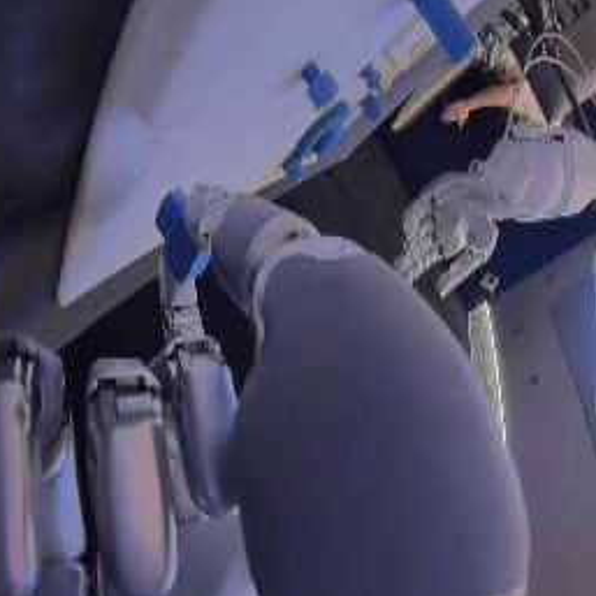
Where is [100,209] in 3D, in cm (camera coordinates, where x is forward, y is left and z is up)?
(10.7, 7.7, 3.0)

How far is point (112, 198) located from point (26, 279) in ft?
0.17

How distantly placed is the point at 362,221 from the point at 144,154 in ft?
4.93

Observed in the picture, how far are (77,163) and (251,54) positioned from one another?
6.4 cm

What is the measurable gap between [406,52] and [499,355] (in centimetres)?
265.9

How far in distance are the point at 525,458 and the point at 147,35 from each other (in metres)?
2.33

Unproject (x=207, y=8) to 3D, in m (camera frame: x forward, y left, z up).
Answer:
(0.056, 0.018, 0.051)

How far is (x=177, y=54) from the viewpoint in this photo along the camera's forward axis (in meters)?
0.06

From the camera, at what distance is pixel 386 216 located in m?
1.84

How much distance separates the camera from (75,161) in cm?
8.4

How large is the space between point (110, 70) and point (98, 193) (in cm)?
4.2

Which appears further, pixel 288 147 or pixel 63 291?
pixel 288 147

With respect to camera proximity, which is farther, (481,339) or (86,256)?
(481,339)

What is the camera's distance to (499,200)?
359 mm

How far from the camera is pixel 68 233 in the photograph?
10.9 cm

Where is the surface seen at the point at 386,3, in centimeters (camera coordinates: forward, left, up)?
(12.2, -4.4, 10.9)

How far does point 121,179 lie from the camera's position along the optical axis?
104 mm

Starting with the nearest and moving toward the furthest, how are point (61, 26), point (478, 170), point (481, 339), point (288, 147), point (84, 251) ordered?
point (61, 26), point (84, 251), point (288, 147), point (478, 170), point (481, 339)

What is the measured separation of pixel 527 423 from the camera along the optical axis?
176.5cm

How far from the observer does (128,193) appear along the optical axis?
0.383 feet

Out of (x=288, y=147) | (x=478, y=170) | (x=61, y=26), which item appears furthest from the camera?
(x=478, y=170)

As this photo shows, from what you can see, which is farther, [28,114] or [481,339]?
[481,339]

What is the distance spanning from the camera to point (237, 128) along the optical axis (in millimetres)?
143
